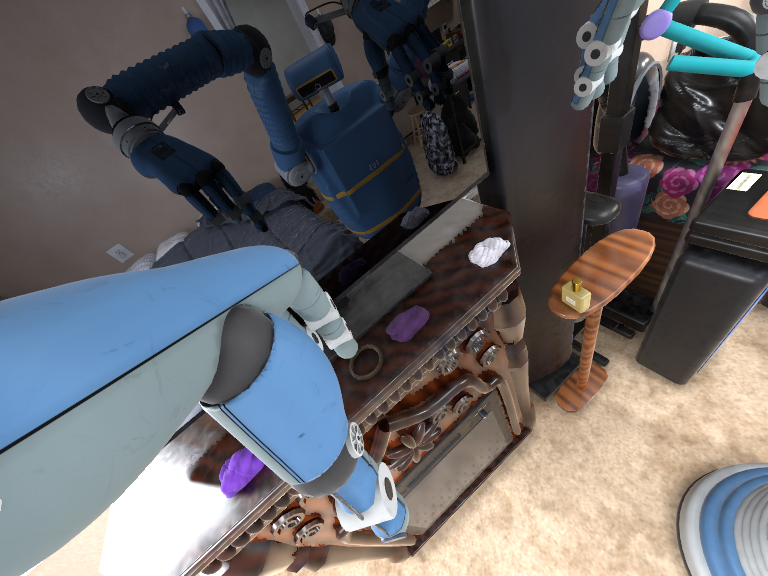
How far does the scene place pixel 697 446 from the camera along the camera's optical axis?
109.4cm

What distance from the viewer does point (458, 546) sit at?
1194 millimetres

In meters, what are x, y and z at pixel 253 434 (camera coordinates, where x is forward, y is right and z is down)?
(0.109, -0.051, 0.057)

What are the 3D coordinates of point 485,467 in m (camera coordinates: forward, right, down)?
(1.197, 0.430, 0.761)

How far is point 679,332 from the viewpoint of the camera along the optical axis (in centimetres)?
103.0

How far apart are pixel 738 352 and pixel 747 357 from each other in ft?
0.10

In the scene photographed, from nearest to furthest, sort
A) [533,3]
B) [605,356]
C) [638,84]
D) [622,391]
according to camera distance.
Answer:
[533,3] → [638,84] → [622,391] → [605,356]

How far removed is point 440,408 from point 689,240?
908 millimetres

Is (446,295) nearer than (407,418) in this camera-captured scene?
Yes

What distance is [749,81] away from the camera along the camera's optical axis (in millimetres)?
682

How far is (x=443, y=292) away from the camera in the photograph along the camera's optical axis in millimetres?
532

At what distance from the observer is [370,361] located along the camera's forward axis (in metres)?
0.50

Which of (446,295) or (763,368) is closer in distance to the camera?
(446,295)

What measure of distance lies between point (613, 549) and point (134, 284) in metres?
1.61

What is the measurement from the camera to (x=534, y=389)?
141.1 cm

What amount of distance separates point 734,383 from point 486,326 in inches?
52.71

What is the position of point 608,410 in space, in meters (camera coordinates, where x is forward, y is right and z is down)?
(1.273, 1.012, 0.552)

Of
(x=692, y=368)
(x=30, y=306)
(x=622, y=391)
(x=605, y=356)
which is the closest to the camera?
(x=30, y=306)

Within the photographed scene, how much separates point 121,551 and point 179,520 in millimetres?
117

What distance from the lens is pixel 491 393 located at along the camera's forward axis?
84.2 cm

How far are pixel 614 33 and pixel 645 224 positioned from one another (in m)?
1.27

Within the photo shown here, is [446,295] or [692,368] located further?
[692,368]

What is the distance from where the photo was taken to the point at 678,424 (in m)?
1.15
